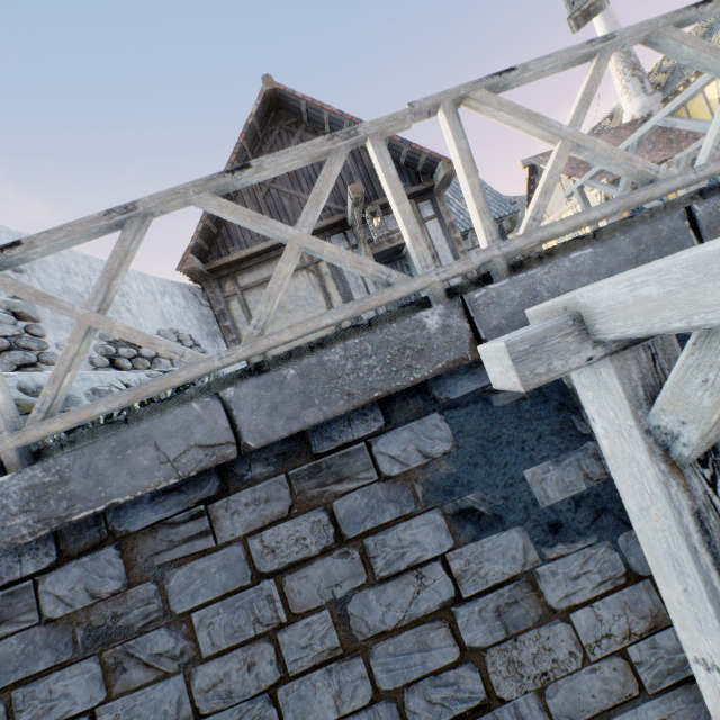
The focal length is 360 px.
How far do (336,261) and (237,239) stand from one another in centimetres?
657

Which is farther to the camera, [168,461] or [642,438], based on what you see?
[168,461]

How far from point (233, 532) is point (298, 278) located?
6.74 metres

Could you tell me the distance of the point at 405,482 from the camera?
6.82ft

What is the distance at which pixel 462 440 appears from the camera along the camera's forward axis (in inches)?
83.4

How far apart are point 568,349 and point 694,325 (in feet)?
1.27

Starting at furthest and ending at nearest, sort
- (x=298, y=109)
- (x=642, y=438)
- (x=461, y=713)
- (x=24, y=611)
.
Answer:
1. (x=298, y=109)
2. (x=24, y=611)
3. (x=461, y=713)
4. (x=642, y=438)

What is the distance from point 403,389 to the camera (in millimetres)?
2184

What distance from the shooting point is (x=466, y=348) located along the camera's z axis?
6.59 feet

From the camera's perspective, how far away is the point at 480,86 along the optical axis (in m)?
2.13

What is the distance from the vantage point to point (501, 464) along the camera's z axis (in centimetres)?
209

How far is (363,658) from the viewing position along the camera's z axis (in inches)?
75.0

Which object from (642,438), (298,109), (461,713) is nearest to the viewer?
(642,438)

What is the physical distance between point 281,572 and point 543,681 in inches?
58.2

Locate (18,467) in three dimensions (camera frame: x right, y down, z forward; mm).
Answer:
(-1839, 579, 1939)

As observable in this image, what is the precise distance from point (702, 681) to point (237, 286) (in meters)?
8.28

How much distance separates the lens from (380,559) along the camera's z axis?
2.00 meters

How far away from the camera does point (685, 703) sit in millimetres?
1839

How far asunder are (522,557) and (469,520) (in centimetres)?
34

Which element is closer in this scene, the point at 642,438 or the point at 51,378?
the point at 642,438

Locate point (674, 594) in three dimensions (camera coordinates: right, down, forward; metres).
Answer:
(1.25, 0.93, 1.43)

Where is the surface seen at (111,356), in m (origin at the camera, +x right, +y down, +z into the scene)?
(-3.47, -0.06, 5.04)

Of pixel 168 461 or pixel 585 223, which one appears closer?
pixel 168 461
